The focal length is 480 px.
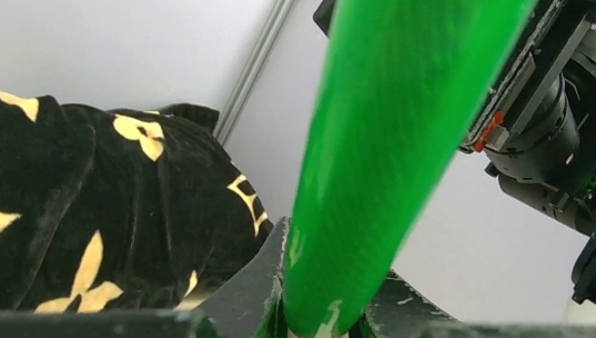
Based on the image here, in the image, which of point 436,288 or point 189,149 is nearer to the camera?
point 189,149

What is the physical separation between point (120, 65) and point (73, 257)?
16.07 inches

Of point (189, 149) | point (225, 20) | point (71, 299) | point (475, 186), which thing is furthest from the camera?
point (225, 20)

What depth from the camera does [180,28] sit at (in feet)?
2.91

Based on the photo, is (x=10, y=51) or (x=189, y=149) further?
(x=189, y=149)

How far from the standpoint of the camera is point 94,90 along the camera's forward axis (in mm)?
811

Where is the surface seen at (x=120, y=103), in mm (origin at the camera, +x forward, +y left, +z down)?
(864, 315, -115)

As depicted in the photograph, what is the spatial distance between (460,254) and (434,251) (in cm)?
4.6

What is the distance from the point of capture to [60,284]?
0.52 m

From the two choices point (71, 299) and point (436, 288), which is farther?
point (436, 288)

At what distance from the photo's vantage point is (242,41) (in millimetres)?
1032

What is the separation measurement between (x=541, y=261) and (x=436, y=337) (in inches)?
34.50

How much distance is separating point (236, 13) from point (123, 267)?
0.58m

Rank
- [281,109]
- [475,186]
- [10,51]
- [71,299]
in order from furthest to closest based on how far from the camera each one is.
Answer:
[281,109] > [475,186] > [10,51] > [71,299]

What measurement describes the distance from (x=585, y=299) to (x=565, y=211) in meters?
0.24

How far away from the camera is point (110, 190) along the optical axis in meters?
0.59

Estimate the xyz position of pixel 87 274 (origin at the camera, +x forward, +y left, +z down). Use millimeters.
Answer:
(548, 237, 118)

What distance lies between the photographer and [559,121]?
282 mm

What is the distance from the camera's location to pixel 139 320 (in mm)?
36

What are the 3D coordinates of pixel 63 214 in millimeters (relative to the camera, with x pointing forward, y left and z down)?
(514, 246, 47)

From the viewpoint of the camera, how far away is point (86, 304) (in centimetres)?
56.2

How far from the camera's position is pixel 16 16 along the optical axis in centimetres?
65.9

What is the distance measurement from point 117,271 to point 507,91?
519mm
